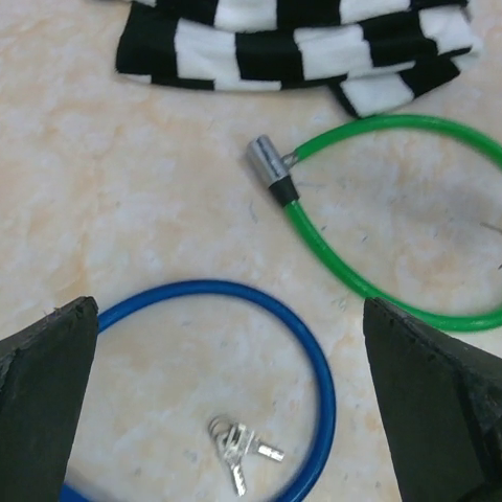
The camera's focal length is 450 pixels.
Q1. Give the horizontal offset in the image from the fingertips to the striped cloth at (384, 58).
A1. Right 13.0 centimeters

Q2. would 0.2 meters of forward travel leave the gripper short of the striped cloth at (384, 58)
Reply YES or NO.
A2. YES

